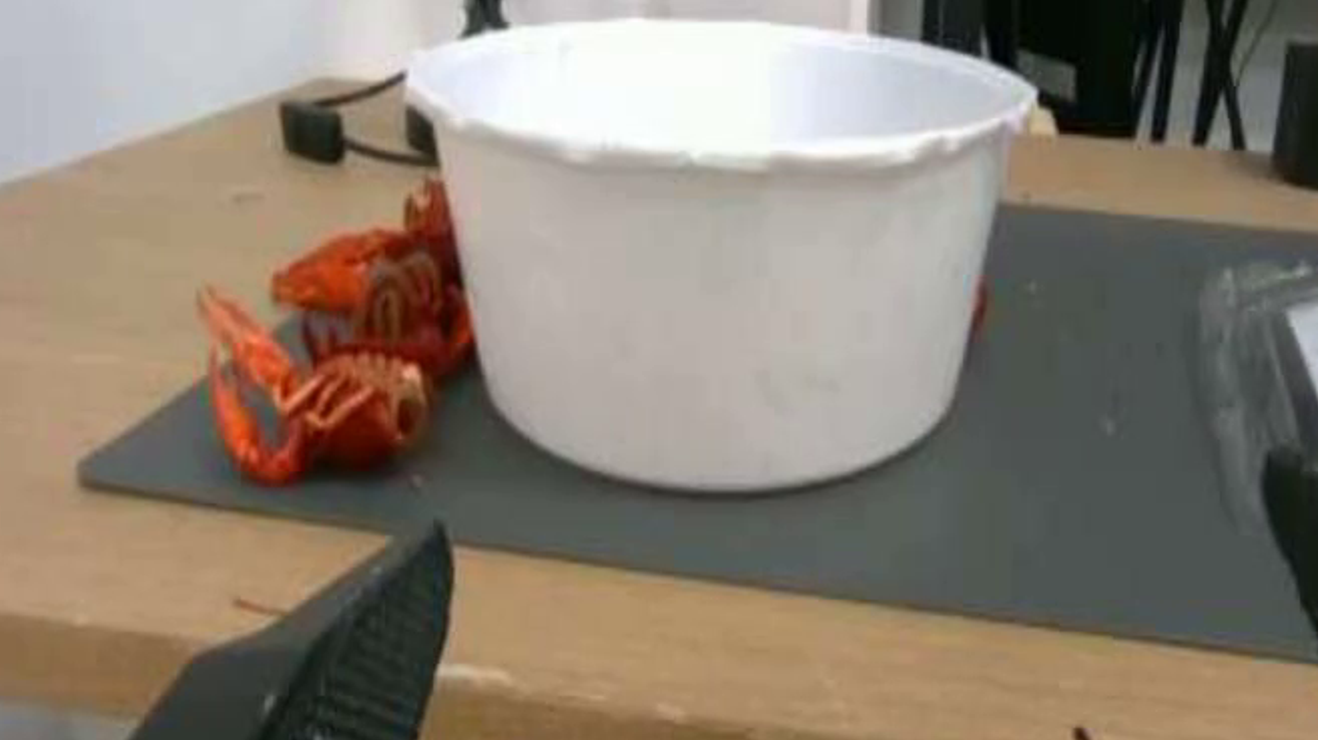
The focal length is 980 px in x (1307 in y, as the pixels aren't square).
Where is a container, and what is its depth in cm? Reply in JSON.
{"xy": [727, 219], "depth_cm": 26.8}
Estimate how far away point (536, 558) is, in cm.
28.6
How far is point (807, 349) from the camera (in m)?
0.294
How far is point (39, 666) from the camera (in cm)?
25.5
